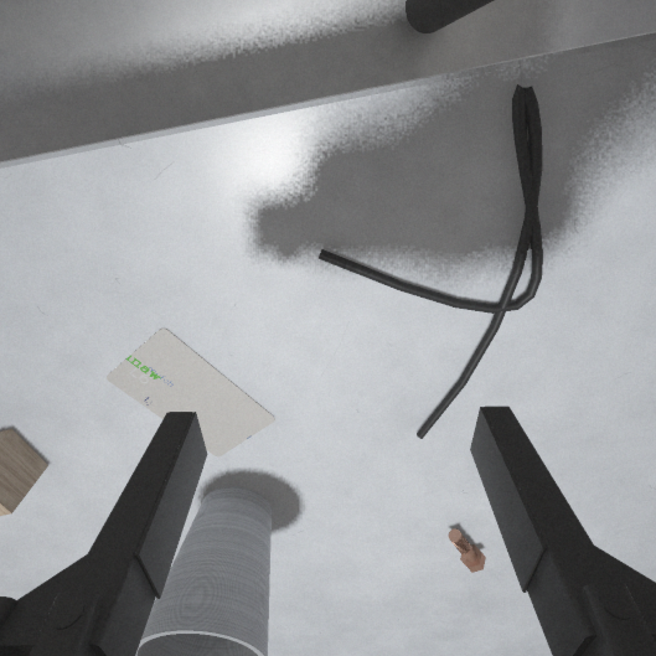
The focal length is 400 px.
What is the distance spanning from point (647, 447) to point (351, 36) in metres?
0.854

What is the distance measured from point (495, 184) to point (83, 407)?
25.6 centimetres

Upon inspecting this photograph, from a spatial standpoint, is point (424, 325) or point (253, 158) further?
point (424, 325)

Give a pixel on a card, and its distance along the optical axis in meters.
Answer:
(190, 387), 0.235 meters

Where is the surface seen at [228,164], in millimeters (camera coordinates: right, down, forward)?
(-42, -69, 172)

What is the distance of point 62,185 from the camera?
0.587 ft

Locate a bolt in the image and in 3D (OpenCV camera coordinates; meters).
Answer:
(469, 552), at (0.105, 0.167, 0.297)

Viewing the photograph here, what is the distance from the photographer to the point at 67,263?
0.198 metres

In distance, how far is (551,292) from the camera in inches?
7.83

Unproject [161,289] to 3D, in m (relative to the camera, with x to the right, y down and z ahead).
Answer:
(-0.083, -0.019, 0.204)

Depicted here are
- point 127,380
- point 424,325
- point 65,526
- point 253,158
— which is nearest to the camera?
point 253,158

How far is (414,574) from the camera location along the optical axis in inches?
13.24

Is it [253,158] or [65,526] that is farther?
[65,526]

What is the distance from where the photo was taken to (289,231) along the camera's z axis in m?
0.187

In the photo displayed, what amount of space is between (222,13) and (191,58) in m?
0.103

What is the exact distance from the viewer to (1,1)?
0.781 meters

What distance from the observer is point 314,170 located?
0.566ft

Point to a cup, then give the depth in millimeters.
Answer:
(215, 594), 215 millimeters

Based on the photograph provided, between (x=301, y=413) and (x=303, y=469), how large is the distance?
0.050 m

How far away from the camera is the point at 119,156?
0.172 metres
